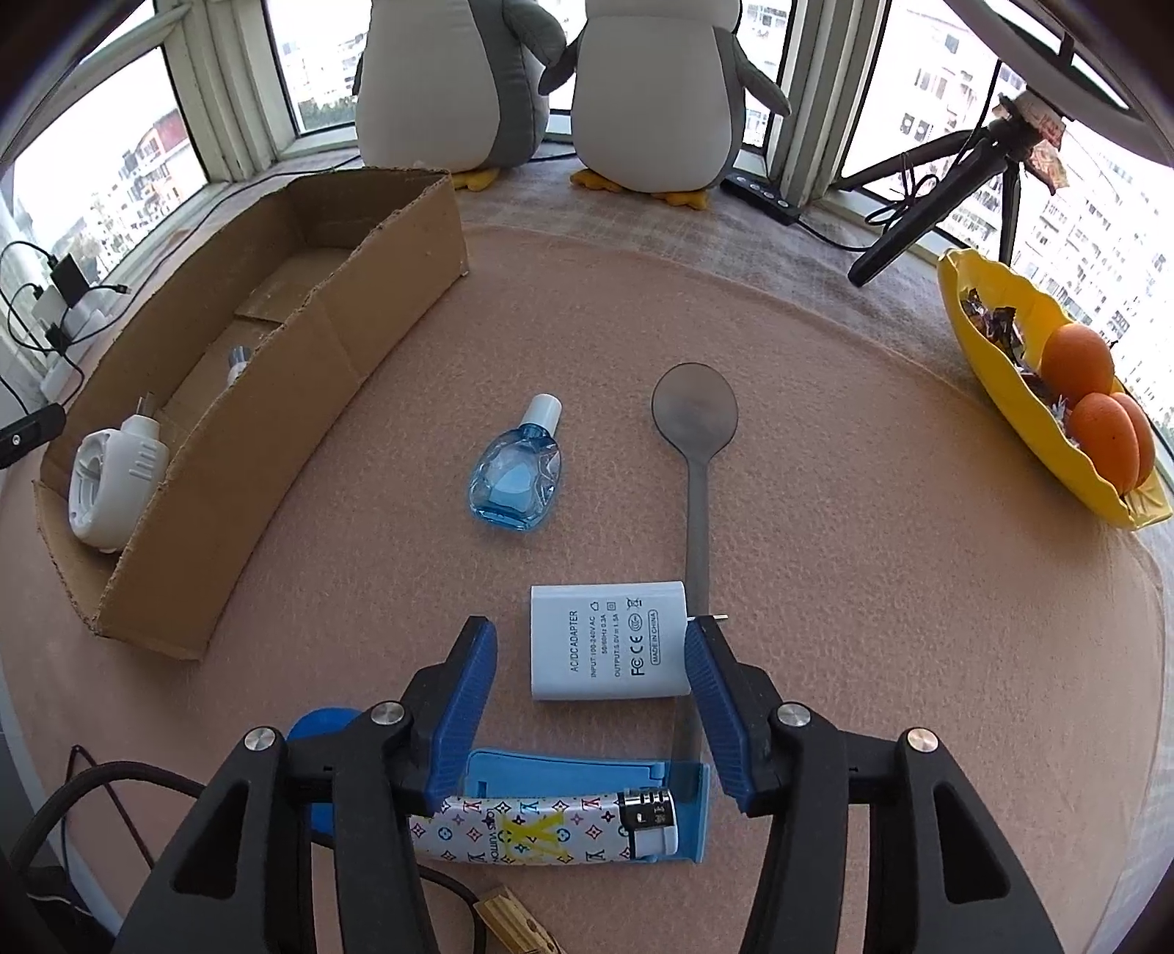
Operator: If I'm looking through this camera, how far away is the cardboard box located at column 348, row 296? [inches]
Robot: 5.9 inches
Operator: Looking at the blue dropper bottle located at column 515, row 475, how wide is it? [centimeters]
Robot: 2.9 centimeters
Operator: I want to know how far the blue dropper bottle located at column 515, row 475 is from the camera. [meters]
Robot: 0.155 meters
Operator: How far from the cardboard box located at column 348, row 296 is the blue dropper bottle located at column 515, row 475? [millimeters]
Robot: 103 millimeters
